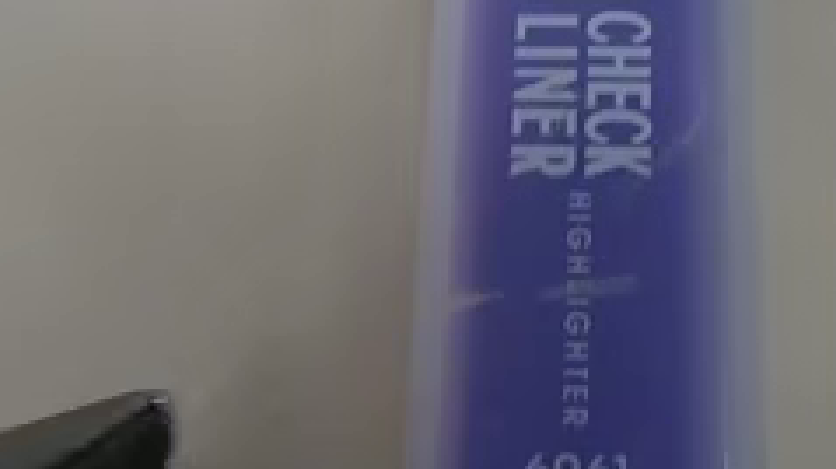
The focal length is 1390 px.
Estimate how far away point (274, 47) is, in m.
0.12
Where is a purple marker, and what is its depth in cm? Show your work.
Position in the image: (596, 194)
Endpoints: (427, 164), (745, 176)
Size in pixels = sqrt((745 - 427)^2 + (176 - 164)^2) = 318 px
Actual size: about 2.3 cm
Distance = focal length * actual size / size in pixels = 1390 * 2.3 / 318 = 10.1 cm
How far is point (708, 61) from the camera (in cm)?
9.9
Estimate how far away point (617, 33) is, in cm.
10.0
